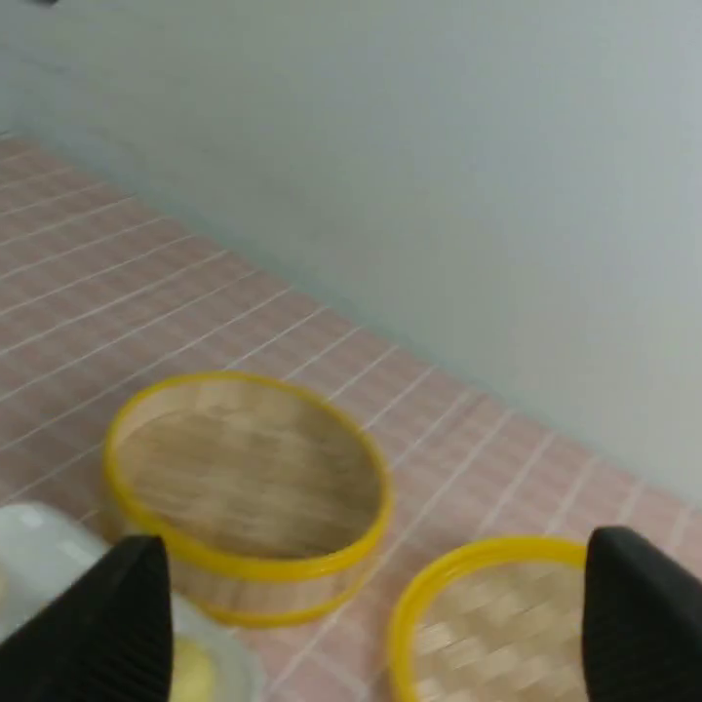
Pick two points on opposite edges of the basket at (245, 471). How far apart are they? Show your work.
Real span ~ 23.9 cm
Opposite edges: (129, 401), (363, 582)
Apparent span = sqrt((363 - 129)**2 + (582 - 401)**2) = 296 px
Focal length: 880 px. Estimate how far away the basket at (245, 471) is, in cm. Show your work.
Depth = focal length * real span / apparent span = 880 * 23.9 / 296 = 71.1 cm
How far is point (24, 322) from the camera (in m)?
0.883
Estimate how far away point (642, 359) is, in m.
0.848
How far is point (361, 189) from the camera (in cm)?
95.0
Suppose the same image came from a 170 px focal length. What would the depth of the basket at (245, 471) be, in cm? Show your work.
Depth = focal length * real span / apparent span = 170 * 23.9 / 296 = 13.7 cm
